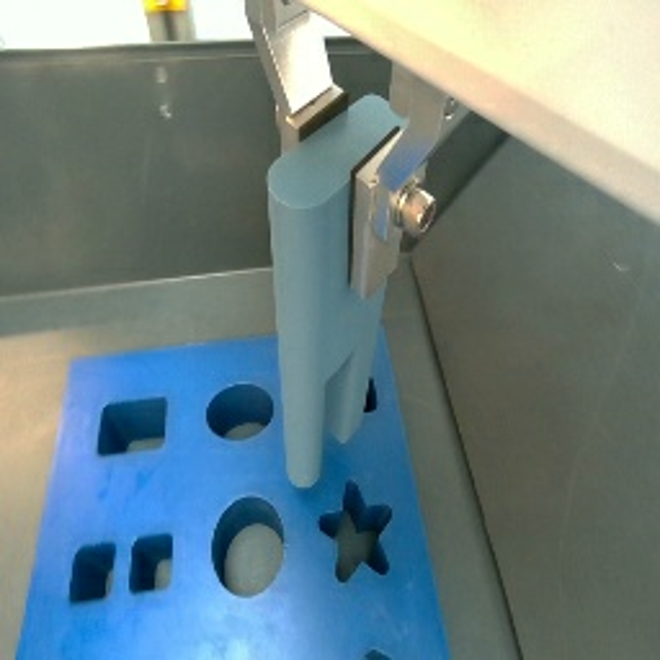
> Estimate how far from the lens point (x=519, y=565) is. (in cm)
27.3
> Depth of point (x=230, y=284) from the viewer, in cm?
38.9
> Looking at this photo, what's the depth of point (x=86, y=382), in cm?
28.0
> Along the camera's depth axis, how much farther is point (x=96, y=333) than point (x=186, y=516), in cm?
11.1
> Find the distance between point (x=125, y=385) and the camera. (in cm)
28.2
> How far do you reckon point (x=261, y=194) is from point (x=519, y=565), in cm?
29.7
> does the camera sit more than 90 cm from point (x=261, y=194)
No
